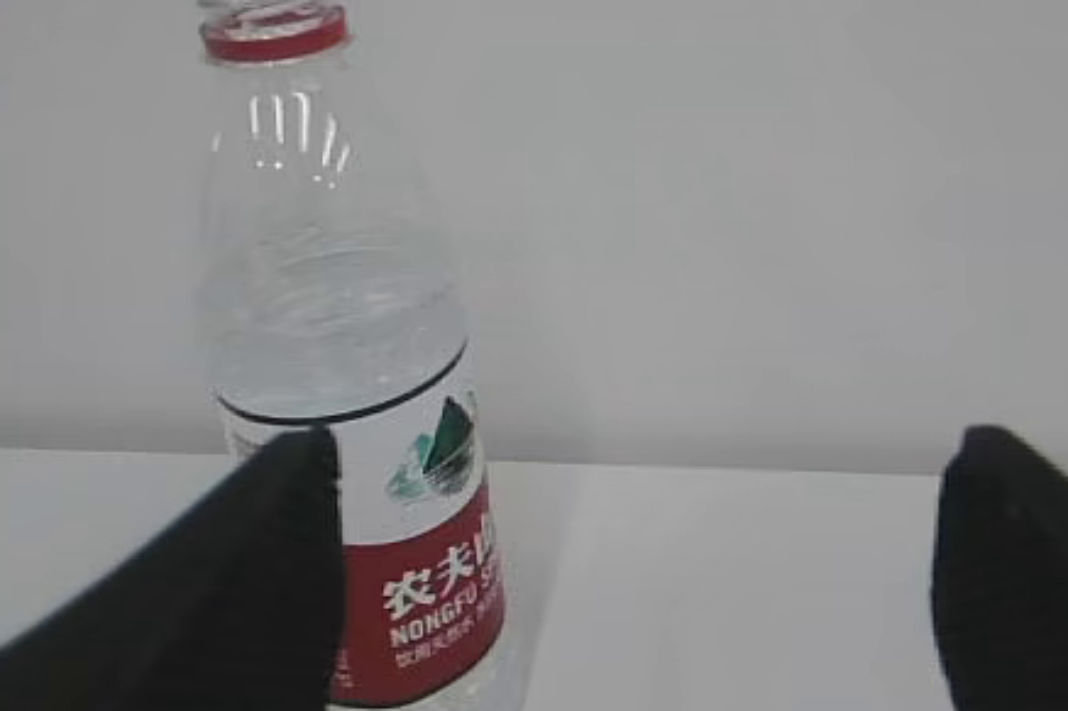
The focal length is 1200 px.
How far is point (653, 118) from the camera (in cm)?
41.0
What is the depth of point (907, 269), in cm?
42.2
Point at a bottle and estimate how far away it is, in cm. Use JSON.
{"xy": [328, 306], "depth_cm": 28.4}
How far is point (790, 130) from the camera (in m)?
0.406
